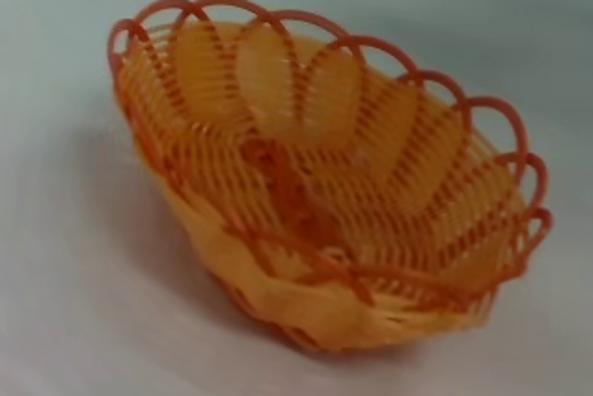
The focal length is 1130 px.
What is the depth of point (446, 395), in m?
0.327
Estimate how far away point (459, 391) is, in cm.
33.0
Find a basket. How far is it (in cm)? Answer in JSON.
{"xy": [340, 193], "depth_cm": 39.3}
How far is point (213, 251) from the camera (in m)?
0.328
